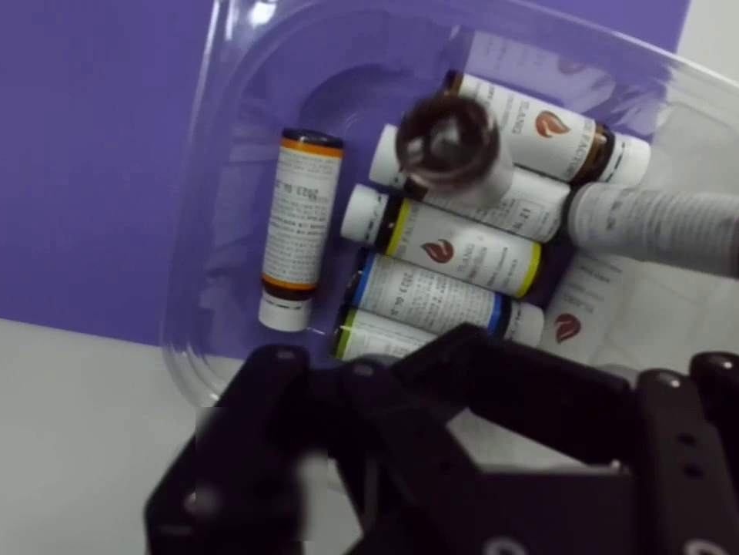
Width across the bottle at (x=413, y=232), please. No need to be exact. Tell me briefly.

Something like 2 cm.

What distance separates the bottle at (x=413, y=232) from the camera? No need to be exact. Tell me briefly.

About 21 cm.

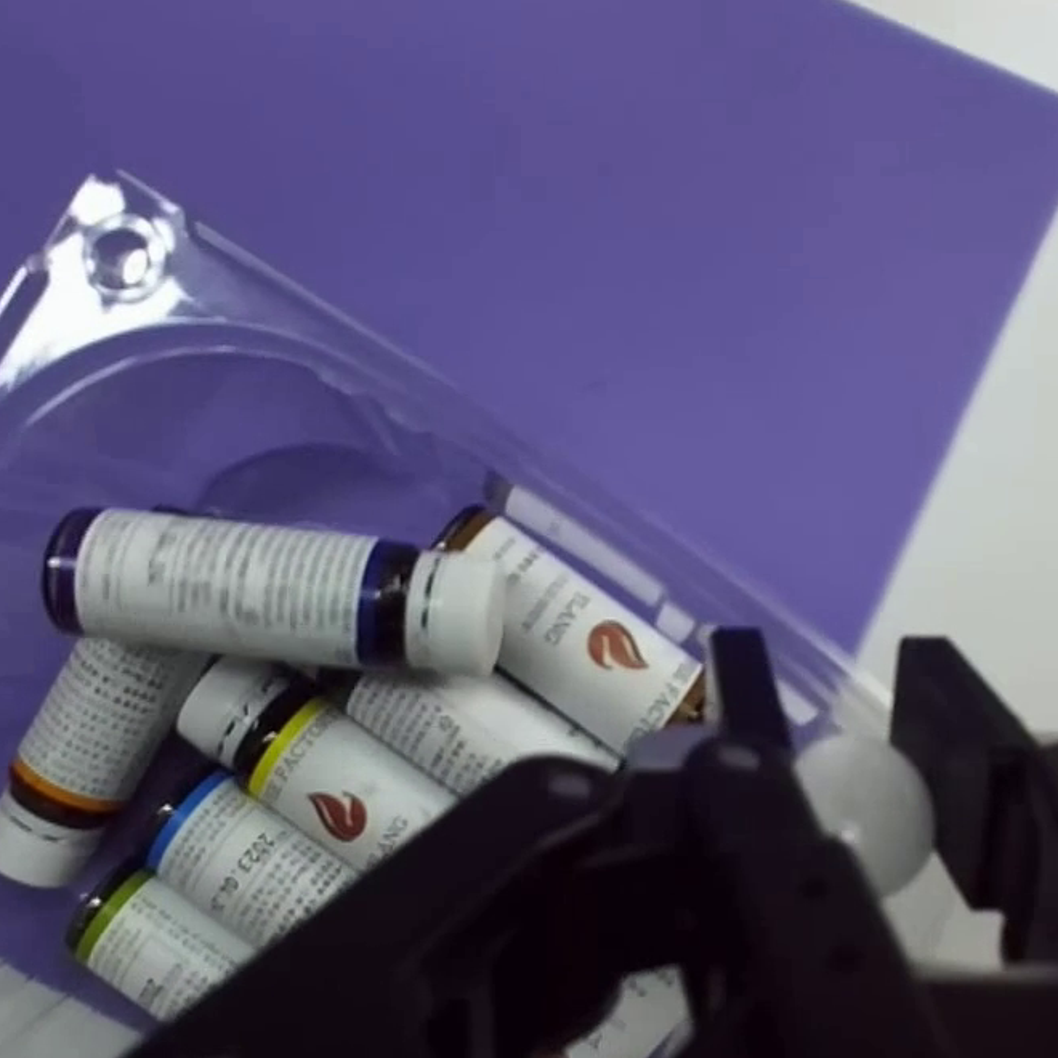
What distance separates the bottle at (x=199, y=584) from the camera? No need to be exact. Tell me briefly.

About 21 cm.

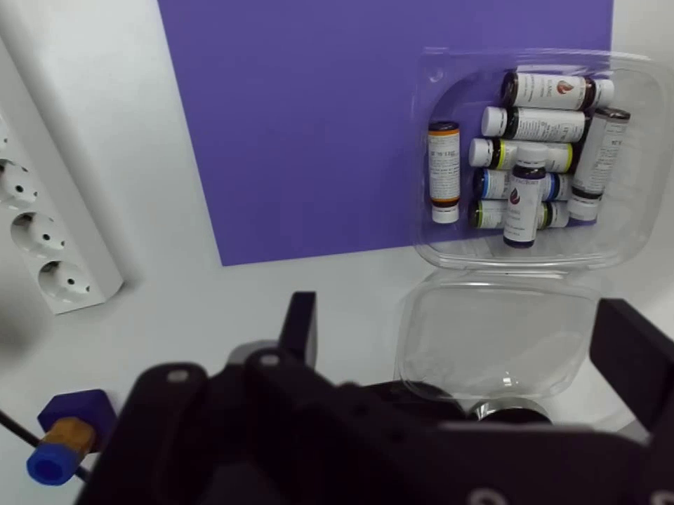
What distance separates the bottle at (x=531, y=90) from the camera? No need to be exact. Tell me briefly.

About 37 cm.

